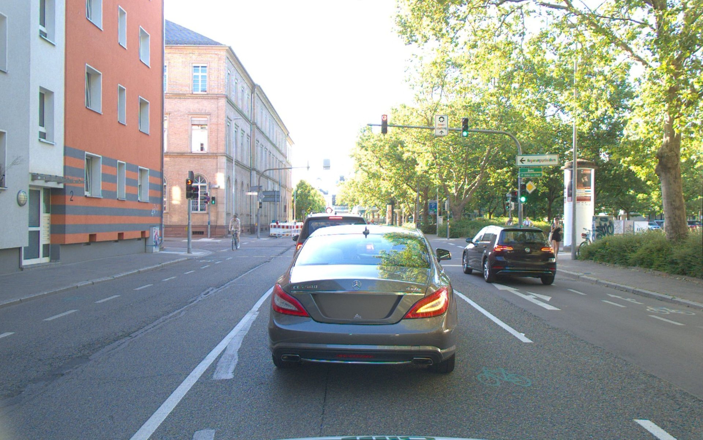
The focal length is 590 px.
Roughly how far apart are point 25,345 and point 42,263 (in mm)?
11034

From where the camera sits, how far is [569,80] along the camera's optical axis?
857 inches

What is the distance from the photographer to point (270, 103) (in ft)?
210

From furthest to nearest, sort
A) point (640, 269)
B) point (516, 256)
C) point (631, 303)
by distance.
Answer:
point (640, 269)
point (516, 256)
point (631, 303)

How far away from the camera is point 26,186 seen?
15.6 m

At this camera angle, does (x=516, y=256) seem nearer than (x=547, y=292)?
No

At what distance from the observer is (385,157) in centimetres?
7141

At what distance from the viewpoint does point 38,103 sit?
16.3 metres

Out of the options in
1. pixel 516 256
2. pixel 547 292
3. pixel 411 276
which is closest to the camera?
pixel 411 276

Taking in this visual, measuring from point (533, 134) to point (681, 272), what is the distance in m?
32.4

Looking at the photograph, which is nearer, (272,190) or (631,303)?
(631,303)

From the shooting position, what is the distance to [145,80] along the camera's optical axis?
81.5ft

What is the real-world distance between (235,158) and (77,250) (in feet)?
102

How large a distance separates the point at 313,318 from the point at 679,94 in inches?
625

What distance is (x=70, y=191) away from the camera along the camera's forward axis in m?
18.0

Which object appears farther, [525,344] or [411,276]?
[525,344]

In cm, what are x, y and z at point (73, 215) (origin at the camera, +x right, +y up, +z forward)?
(-878, 3, 1826)

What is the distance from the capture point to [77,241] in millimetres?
18551

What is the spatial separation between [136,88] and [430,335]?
71.7 feet

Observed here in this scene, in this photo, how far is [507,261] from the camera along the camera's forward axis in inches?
566

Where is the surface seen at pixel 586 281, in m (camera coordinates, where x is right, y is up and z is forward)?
(6.28, -1.70, 16.19)

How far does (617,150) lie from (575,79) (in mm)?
3353

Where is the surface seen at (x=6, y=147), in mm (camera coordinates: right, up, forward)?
(-8716, 1617, 14676)
